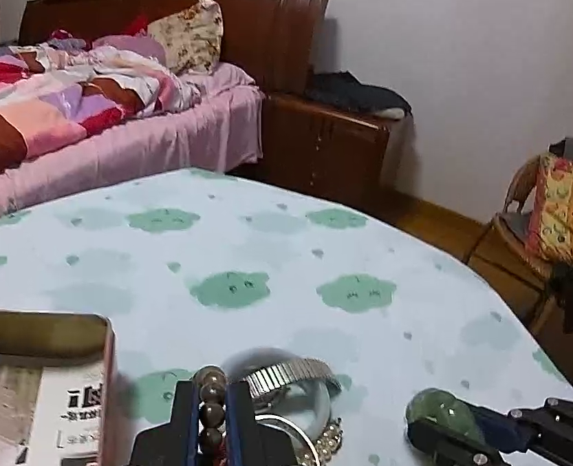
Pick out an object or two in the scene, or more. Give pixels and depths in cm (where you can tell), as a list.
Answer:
- brown bead bracelet (212, 414)
- wicker chair (521, 241): 100.1 cm
- tin (11, 316): 21.5 cm

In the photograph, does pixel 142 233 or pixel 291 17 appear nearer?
pixel 142 233

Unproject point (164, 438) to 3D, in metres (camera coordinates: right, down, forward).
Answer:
(-0.027, 0.047, 0.087)

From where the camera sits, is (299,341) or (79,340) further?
(299,341)

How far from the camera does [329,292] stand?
1.166 ft

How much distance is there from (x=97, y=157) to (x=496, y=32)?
164.4 cm

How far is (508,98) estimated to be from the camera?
5.292ft

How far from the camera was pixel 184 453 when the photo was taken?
81 millimetres

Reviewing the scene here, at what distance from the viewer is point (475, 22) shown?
1.54m

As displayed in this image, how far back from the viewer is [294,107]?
1.64 meters

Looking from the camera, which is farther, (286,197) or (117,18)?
(117,18)

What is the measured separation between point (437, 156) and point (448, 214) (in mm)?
282

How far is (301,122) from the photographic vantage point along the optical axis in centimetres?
165.0

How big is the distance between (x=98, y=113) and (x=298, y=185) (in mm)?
895

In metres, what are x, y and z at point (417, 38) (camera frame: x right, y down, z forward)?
(0.602, -0.855, 1.674)

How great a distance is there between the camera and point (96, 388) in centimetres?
22.7

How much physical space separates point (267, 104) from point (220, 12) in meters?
0.51

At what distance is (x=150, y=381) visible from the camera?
0.815 ft
